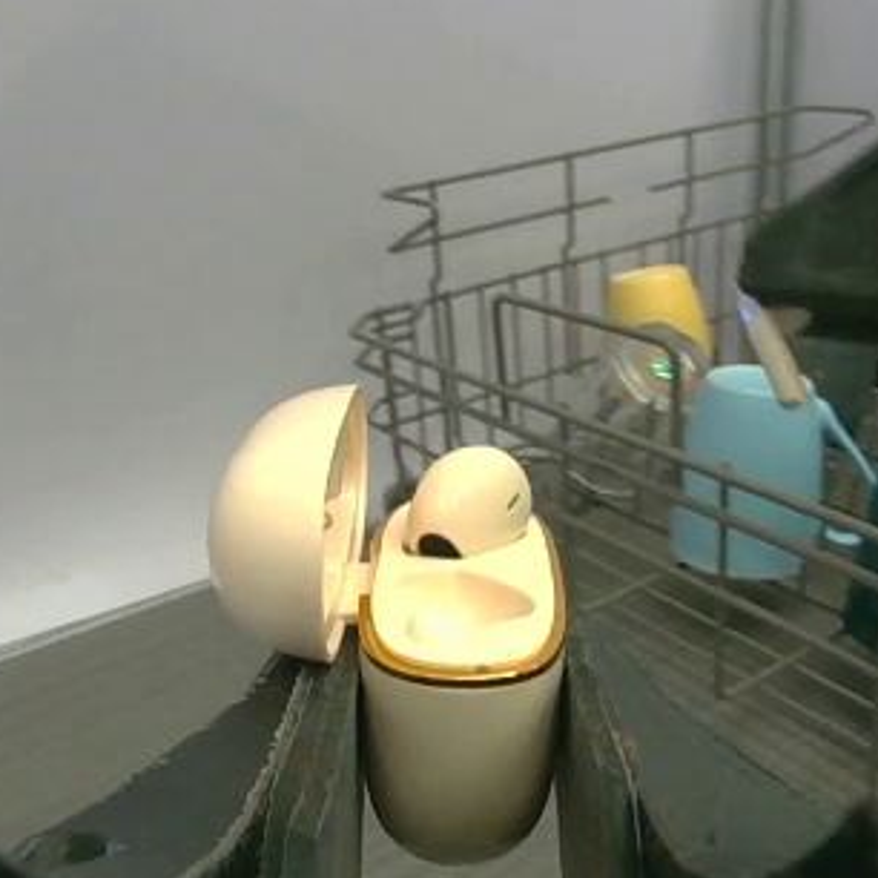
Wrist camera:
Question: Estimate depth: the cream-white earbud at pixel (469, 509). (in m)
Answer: 0.137 m

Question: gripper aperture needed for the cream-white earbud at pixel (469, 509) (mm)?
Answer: 15 mm

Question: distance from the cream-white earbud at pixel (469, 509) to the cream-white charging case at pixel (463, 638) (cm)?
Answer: 2.4 cm

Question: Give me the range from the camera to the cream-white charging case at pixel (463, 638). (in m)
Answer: 0.117 m

